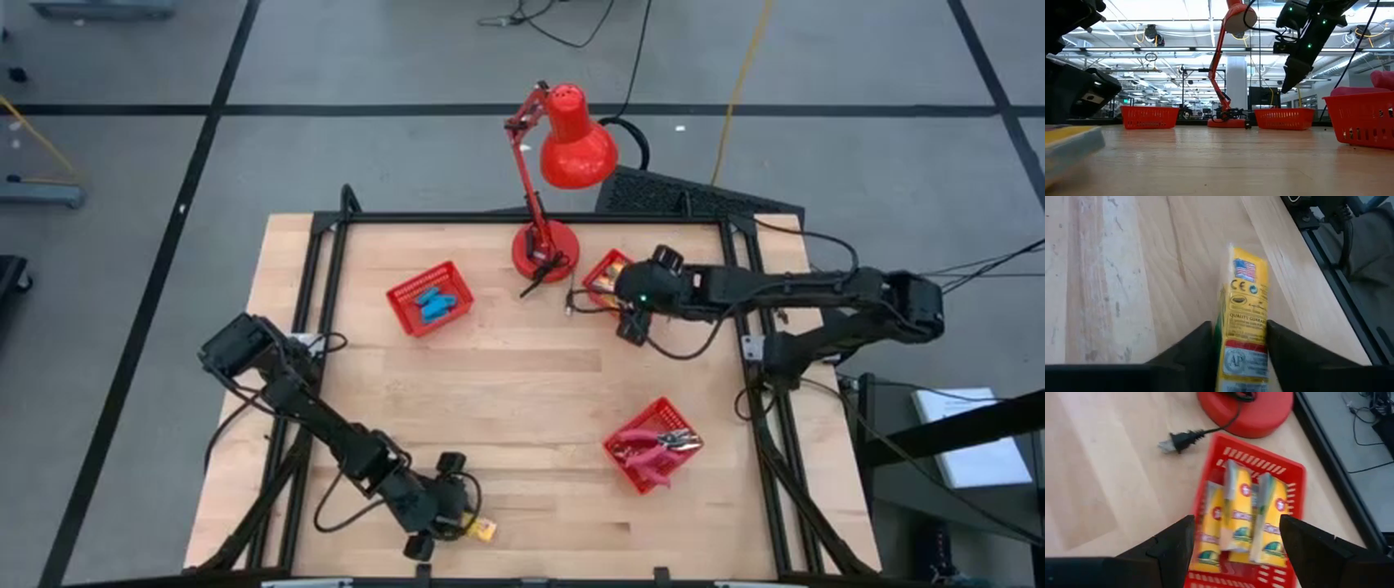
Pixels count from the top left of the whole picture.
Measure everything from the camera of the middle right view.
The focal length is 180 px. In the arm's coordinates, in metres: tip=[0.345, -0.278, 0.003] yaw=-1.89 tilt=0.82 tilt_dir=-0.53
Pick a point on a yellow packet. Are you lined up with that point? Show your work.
Yellow packet: pixel (1244, 313)
Going straight down, the gripper lands at: (1237, 326)
Gap right in the image ≈ -0.002 m
Gap up in the image ≈ 0.003 m
Image right, in the arm's axes = (cos(yaw), sin(yaw)) = (cos(-1.89), sin(-1.89)) = (-0.314, -0.949)
Image up, in the arm's axes = (-sin(yaw), cos(yaw)) = (0.949, -0.314)
Move = gap right × image right + gap up × image up = -0.002 × (-0.314, -0.949) + 0.003 × (0.949, -0.314) = (0.003, 0.001) m
Target = tip + move = (0.345, -0.278) + (0.003, 0.001) = (0.348, -0.277) m
Length of the move = √(0.003² + 0.001²) = 0.003 m
Lined up (within 0.02 m)? 0.003 < 0.02, so yes
